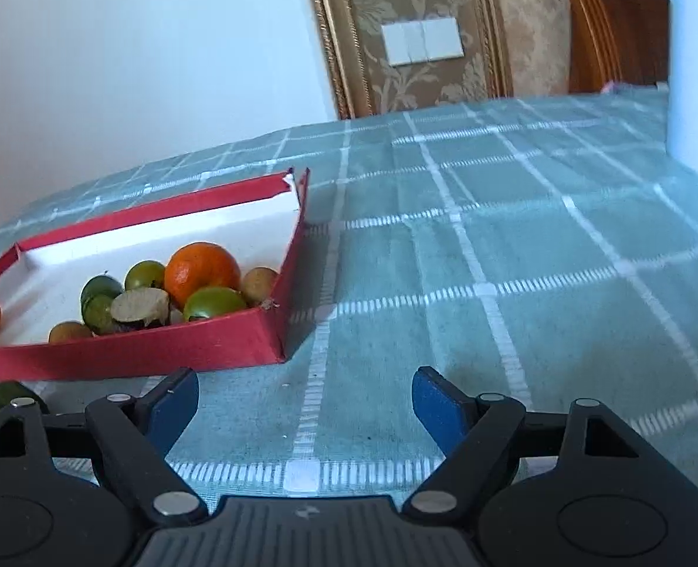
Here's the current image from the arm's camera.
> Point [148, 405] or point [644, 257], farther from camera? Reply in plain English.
I think point [644, 257].
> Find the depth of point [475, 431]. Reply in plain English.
Depth: 8.0 centimetres.
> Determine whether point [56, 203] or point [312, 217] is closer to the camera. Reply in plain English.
Point [312, 217] is in front.
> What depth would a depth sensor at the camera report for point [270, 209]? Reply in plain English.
Roughly 35.9 centimetres from the viewpoint.
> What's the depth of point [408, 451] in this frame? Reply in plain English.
15.5 centimetres.
